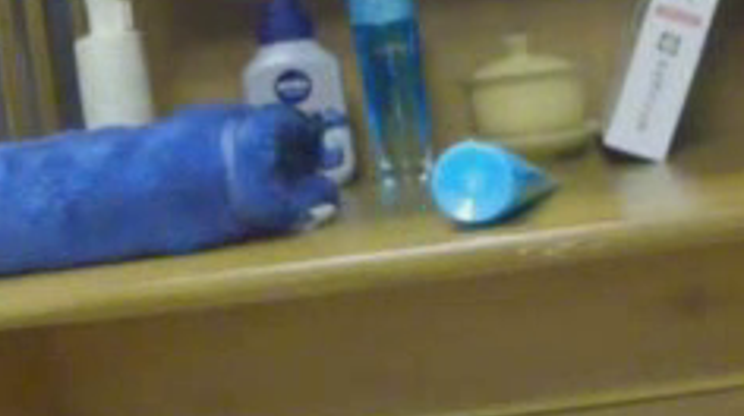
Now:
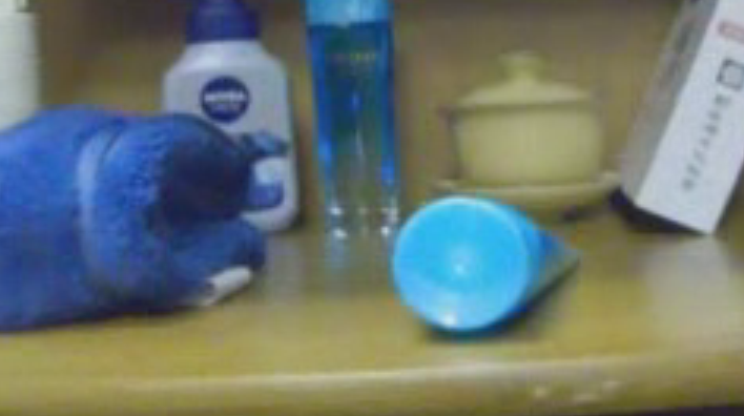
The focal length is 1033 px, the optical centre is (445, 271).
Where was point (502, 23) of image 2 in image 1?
[502, 10]
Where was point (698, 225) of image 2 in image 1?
[652, 155]
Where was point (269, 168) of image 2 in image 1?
[333, 135]
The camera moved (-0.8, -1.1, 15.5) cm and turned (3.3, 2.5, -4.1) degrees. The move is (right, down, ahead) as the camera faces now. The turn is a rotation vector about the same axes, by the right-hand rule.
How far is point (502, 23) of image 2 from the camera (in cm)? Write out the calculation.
Match in image 1: (502, 10)
Lens distortion: too large to triangulate
Depth by eye ≈ 55.2 cm
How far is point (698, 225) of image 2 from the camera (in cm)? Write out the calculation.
Match in image 1: (652, 155)
Lens distortion: too large to triangulate
Depth by eye ≈ 39.2 cm
